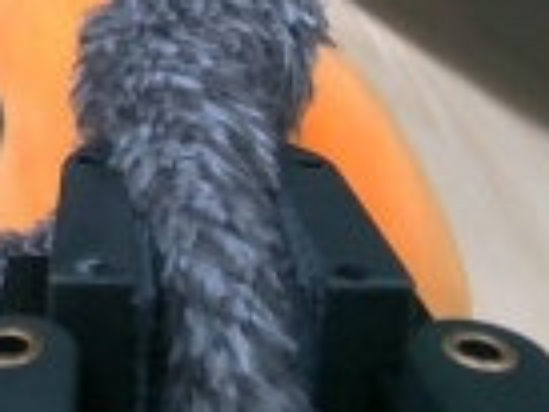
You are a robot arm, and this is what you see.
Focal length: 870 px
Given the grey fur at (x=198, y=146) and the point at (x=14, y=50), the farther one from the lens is the point at (x=14, y=50).
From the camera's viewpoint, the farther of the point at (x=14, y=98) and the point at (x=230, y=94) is the point at (x=14, y=98).
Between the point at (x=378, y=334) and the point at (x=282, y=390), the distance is one centimetre.
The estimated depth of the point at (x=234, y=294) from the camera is eight centimetres.
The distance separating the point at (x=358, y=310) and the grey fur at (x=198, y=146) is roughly two centimetres.
